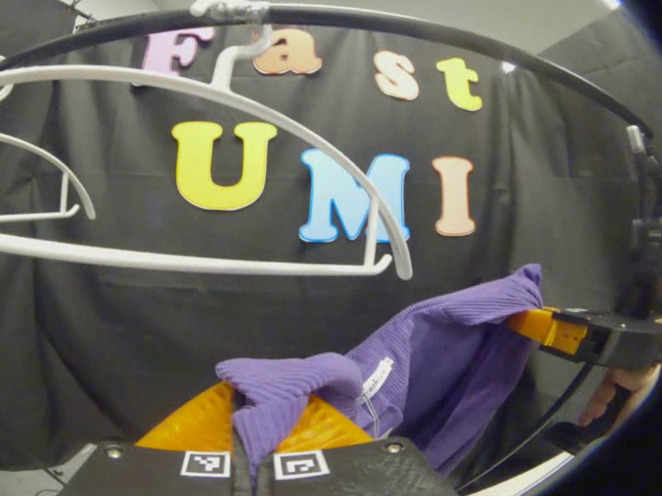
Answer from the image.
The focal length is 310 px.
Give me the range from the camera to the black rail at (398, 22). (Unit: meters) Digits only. 0.160
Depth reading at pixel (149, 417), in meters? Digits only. 0.805
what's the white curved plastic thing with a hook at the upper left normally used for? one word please hanging
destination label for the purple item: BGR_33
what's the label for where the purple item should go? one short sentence the purple item should go to BGR_33.
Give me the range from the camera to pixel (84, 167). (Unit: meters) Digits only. 0.724
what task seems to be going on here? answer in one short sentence two grippers seem to be handling a purple garment, probably to hang it up.
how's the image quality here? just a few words a bit soft, with fisheye distortion
